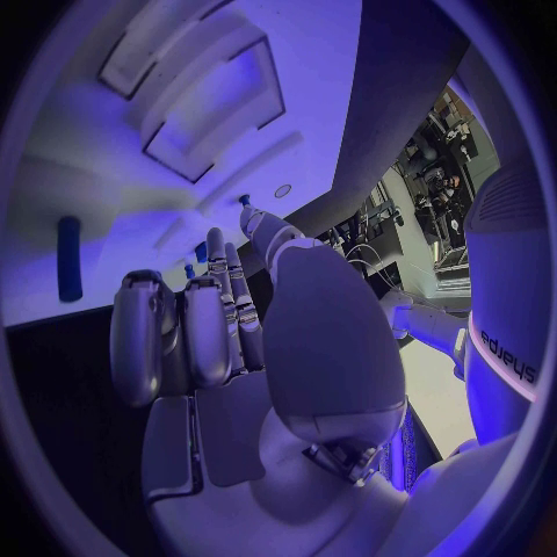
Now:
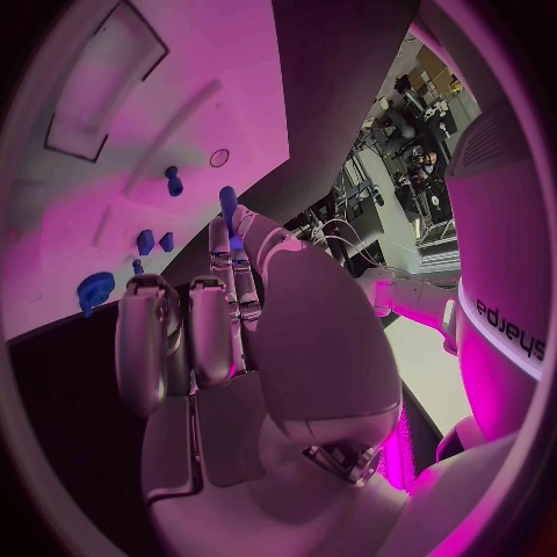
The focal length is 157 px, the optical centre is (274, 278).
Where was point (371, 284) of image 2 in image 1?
[391, 308]
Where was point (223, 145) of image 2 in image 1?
[288, 182]
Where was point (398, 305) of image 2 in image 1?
[414, 330]
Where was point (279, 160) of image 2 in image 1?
[322, 191]
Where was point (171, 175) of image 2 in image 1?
[245, 202]
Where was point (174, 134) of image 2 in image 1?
[257, 170]
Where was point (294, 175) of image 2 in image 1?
[330, 202]
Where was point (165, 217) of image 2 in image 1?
[224, 233]
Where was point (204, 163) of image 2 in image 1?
[271, 194]
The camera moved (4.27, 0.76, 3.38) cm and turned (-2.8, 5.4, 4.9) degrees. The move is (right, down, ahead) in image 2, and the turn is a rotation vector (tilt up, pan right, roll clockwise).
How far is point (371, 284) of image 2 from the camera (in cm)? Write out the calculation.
Match in image 1: (391, 308)
Lens distortion: too large to triangulate
Estimated depth ≈ 42.3 cm
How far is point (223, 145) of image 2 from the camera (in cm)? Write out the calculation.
Match in image 1: (288, 182)
Lens distortion: too large to triangulate
Estimated depth ≈ 12.8 cm
